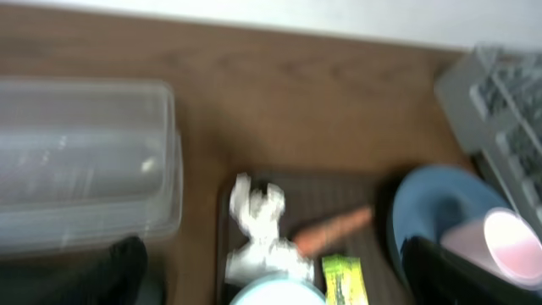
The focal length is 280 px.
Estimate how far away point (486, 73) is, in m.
0.444
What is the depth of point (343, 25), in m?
0.547
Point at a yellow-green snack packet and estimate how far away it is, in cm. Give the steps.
Location: (347, 293)
Endpoints: (326, 282), (363, 278)
Span in the image = √((363 − 326)² + (282 − 278)²) = 37 px
Physical span ≈ 4.5 cm
Distance from the camera = focal length × physical span ÷ span in the image = 280 × 4.5 ÷ 37 = 34.1 cm
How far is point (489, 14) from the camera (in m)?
0.558
